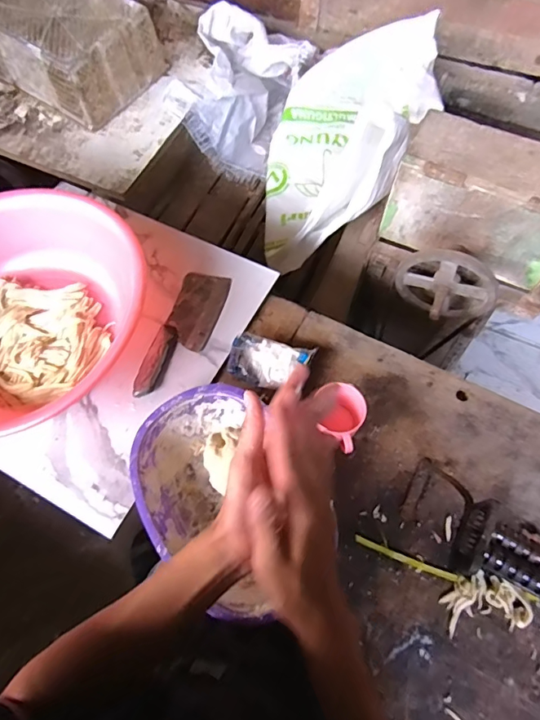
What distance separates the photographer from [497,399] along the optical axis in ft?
2.454

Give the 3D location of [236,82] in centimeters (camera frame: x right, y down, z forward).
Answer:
(-9.5, -79.5, 135.5)

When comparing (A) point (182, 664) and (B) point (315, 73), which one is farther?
(B) point (315, 73)

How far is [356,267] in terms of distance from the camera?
1092 millimetres

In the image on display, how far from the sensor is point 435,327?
3.984ft

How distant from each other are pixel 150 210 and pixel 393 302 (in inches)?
29.20

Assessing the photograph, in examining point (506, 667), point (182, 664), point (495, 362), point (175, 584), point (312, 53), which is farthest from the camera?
point (495, 362)

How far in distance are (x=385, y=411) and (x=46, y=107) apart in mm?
1297

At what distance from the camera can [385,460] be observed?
2.282 ft

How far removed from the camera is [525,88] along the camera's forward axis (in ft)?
4.652

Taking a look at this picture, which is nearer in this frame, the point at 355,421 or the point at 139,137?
the point at 355,421

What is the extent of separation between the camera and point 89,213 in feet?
2.537

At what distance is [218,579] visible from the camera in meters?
0.377

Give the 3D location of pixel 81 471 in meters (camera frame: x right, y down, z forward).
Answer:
(-0.273, 0.162, 0.686)

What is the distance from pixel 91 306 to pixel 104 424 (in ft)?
0.686

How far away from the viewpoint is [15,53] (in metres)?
1.269

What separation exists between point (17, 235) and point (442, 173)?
2.461 ft

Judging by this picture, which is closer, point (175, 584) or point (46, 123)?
point (175, 584)

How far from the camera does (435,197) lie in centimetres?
91.8

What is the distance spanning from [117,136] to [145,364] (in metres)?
0.872

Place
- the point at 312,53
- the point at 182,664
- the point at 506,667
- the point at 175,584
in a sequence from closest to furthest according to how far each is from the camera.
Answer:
1. the point at 175,584
2. the point at 182,664
3. the point at 506,667
4. the point at 312,53

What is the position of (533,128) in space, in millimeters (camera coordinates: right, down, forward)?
(811, -710, 1451)

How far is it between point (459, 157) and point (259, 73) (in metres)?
0.854
